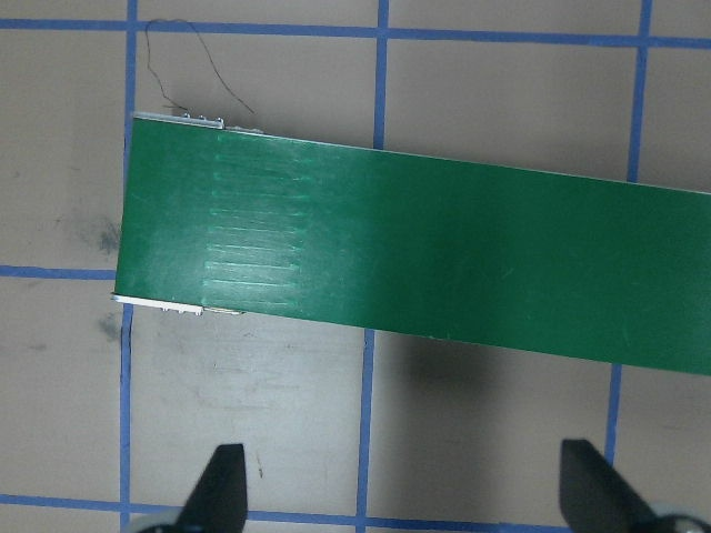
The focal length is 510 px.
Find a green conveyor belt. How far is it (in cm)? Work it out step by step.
Pixel: (442, 249)
Edge pixels: (410, 334), (434, 158)
Apparent span = sqrt((434 - 410)**2 + (334 - 158)**2) = 178 px
True span ~ 14.8 cm
Depth = focal length * true span / apparent span = 510 * 14.8 / 178 = 42.4 cm
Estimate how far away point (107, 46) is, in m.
0.496
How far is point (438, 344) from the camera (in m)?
0.503
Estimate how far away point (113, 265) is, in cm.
50.8
